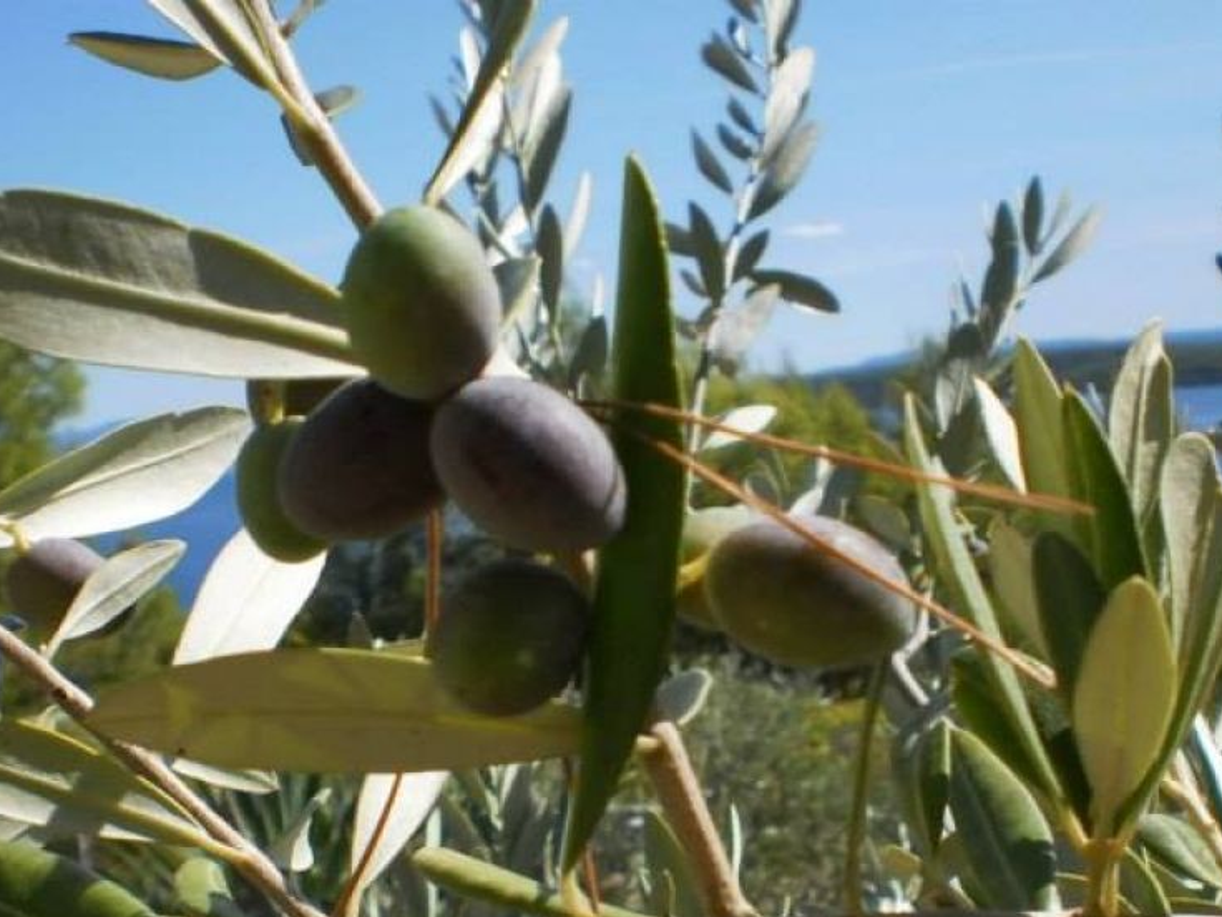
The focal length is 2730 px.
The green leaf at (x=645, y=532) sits 24.6 centimeters from the camera.
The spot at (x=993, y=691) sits 29.6 centimeters from the camera.
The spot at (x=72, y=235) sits 25.4 centimeters from the camera.
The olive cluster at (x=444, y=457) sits 24.2 centimeters from the camera.
